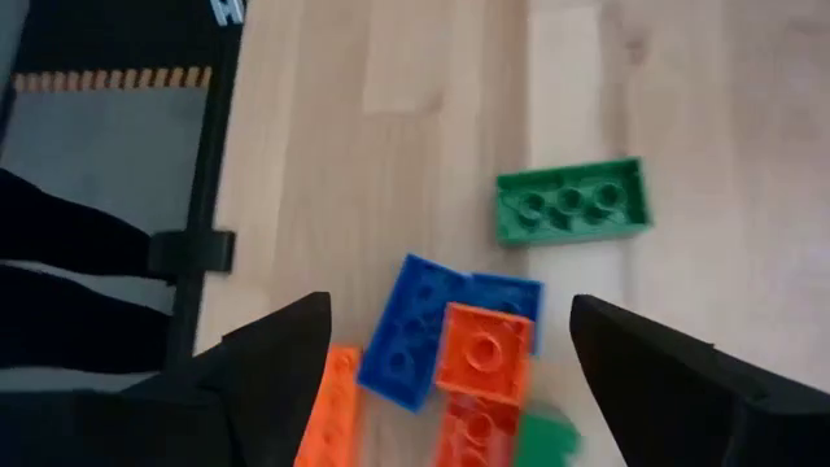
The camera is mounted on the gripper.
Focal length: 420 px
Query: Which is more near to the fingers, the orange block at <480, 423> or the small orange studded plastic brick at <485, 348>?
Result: Closest is the small orange studded plastic brick.
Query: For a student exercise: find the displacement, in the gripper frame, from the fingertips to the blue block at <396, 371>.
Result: Move 2.0 cm to the left, 7.1 cm down and 6.3 cm forward.
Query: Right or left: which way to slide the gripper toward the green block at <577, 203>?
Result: Pretty sure it's right.
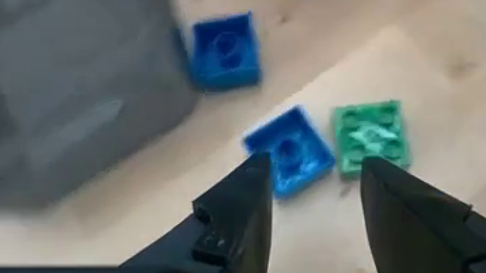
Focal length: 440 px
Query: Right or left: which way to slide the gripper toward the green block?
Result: Pretty sure it's right.
